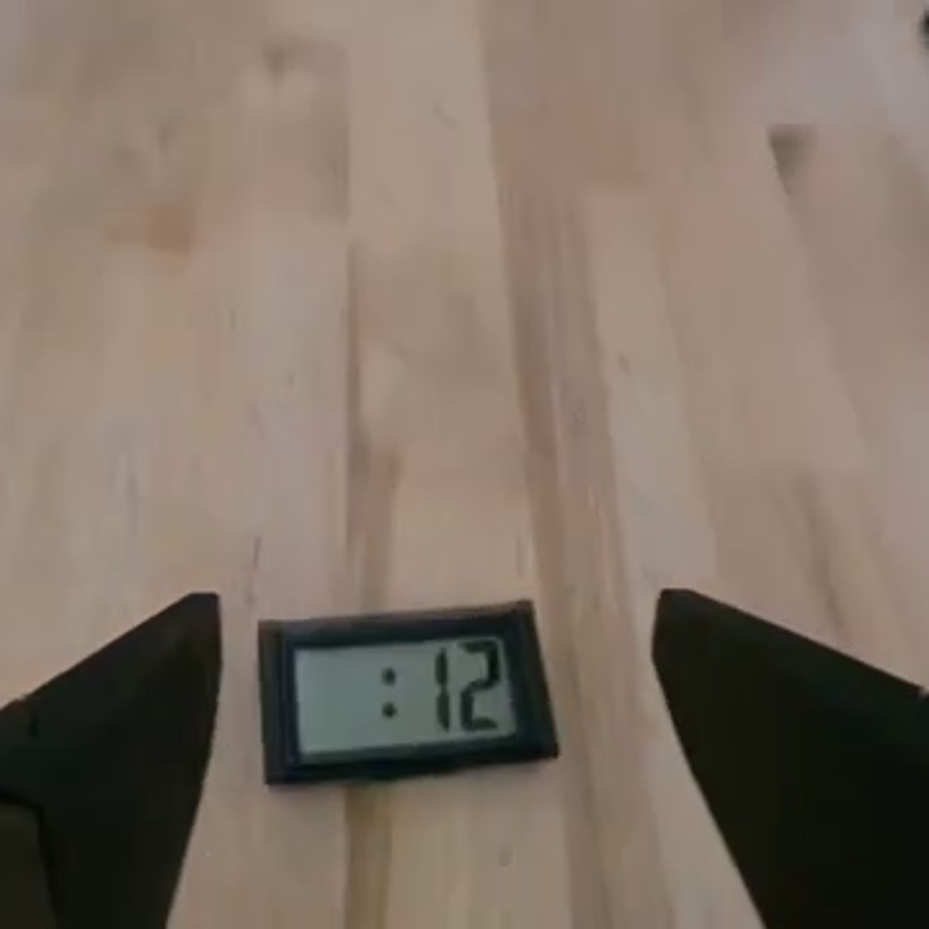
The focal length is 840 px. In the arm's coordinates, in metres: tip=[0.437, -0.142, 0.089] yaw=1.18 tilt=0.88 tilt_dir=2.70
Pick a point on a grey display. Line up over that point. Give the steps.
Grey display: at (406, 695)
Where the gripper would land: (381, 754)
Offset right in the picture ≈ 0.006 m
Offset up in the picture ≈ 0.012 m
Picture right, in the arm's axes = (cos(yaw), sin(yaw)) = (cos(1.18), sin(1.18)) = (0.381, 0.925)
Picture up, in the arm's axes = (-sin(yaw), cos(yaw)) = (-0.925, 0.381)
Move = offset right × picture right + offset up × picture up = 0.006 × (0.381, 0.925) + 0.012 × (-0.925, 0.381) = (-0.009, 0.010) m
New position = tip + move = (0.437, -0.142) + (-0.009, 0.010) = (0.428, -0.132) m
Distance to move = √((-0.009)² + 0.010²) = 0.013 m
Lined up before the move (within 0.02 m)? 0.013 < 0.02, so yes
